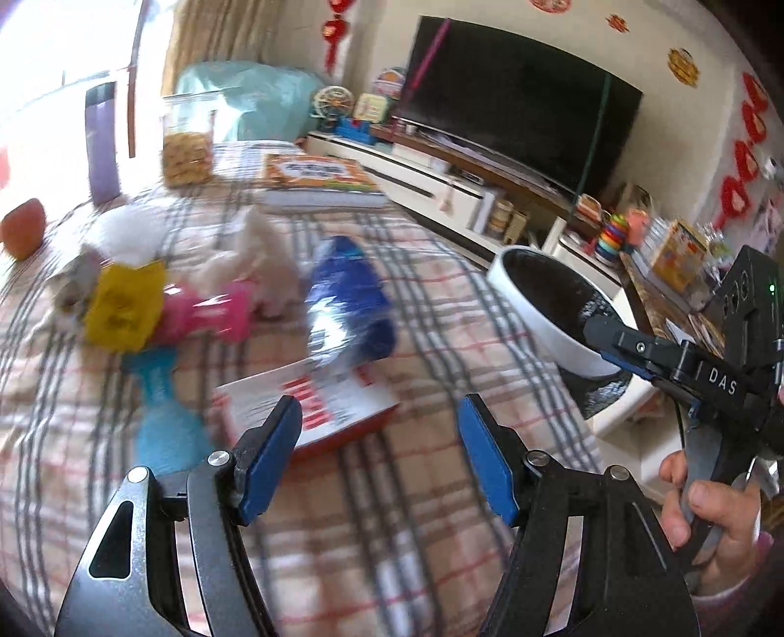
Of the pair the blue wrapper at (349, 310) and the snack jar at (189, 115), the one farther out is the snack jar.
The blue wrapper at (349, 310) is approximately 41 mm in width.
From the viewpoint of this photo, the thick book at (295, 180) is 357 mm away.
